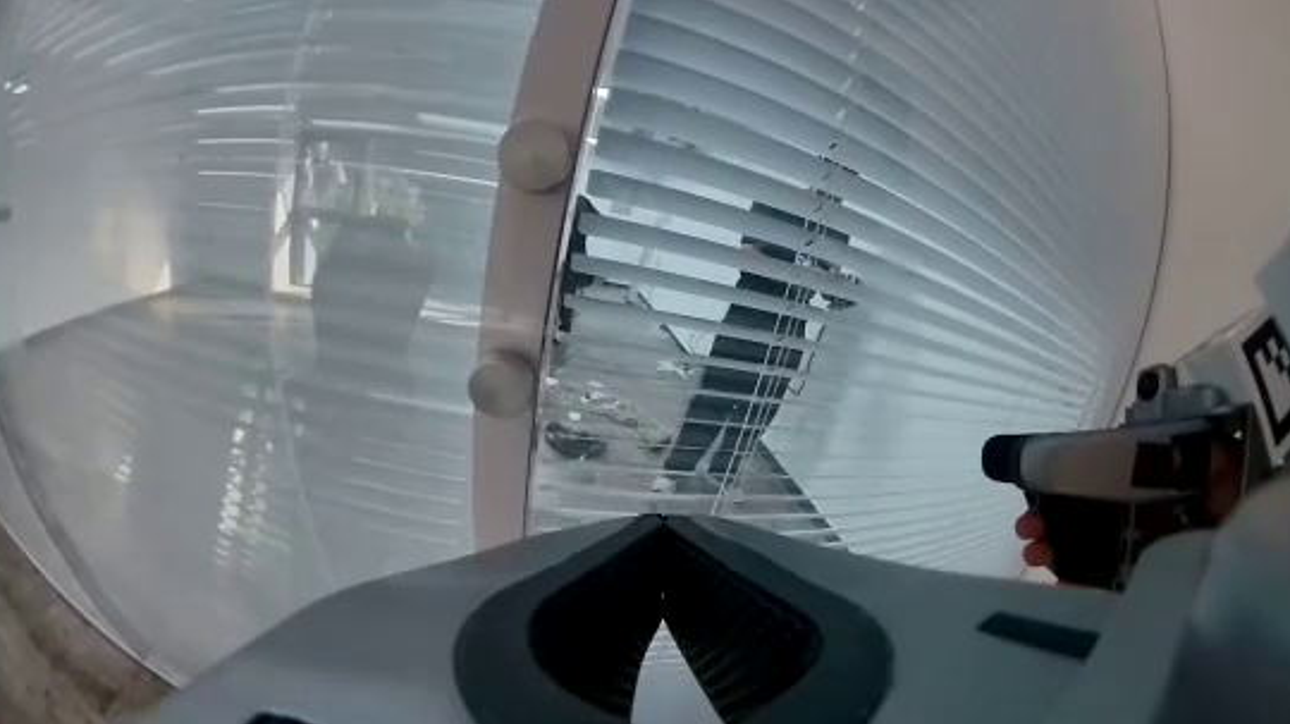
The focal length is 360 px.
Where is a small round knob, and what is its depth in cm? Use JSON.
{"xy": [500, 385], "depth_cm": 17.2}
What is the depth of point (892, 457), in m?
0.300
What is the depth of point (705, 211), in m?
0.209
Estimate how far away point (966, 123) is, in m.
0.216
